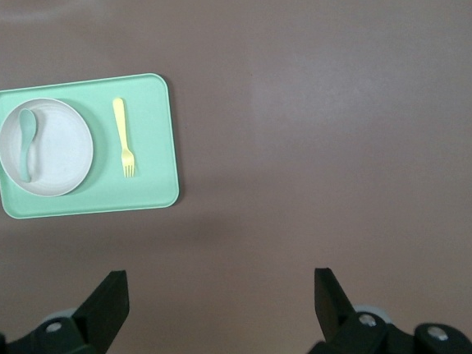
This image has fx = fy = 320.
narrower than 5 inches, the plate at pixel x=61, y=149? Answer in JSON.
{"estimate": false}
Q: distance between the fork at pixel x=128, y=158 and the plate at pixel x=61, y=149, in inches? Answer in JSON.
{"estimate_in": 5.6}
